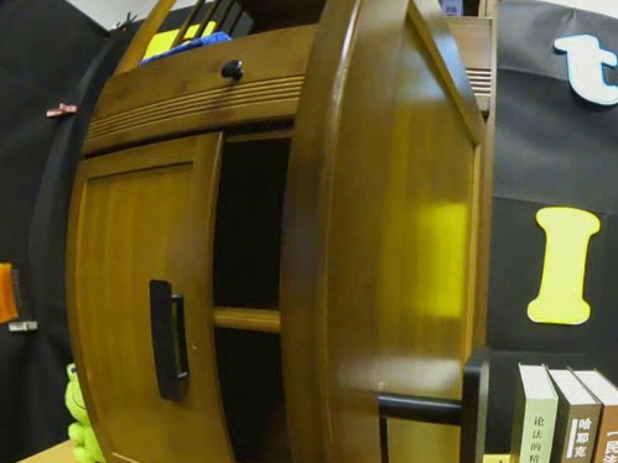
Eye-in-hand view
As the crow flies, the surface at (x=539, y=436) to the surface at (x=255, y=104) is 560 millimetres.
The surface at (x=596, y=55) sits 812 millimetres from the camera.
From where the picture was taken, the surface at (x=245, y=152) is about 484 millimetres away.
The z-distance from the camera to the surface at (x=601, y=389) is 357 millimetres.
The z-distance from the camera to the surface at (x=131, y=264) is 469 millimetres.
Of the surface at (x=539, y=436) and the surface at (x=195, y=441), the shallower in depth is the surface at (x=539, y=436).
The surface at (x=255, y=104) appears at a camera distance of 428 millimetres.
